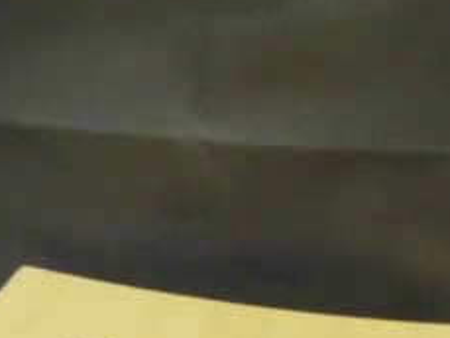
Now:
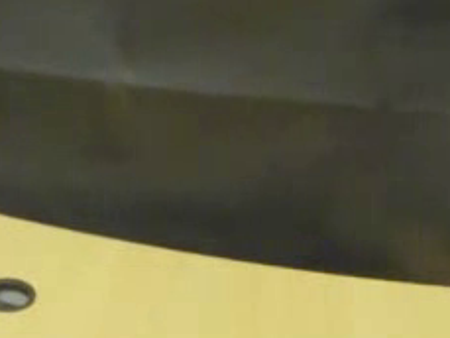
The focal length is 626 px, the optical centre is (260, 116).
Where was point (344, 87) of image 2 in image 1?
[428, 136]
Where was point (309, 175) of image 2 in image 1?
[395, 226]
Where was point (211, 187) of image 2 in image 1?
[296, 242]
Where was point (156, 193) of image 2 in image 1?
[239, 249]
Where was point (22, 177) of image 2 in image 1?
[100, 237]
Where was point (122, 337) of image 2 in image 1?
out of view
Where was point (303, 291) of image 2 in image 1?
out of view
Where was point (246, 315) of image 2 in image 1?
out of view
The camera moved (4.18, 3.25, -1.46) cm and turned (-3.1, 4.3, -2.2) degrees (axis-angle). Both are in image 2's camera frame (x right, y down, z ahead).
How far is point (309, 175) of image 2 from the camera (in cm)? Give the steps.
In image 1: (395, 226)
Lens distortion: too large to triangulate
Depth ≈ 77.0 cm
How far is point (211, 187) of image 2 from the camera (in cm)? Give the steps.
In image 1: (296, 242)
Lens distortion: too large to triangulate
Depth ≈ 76.8 cm
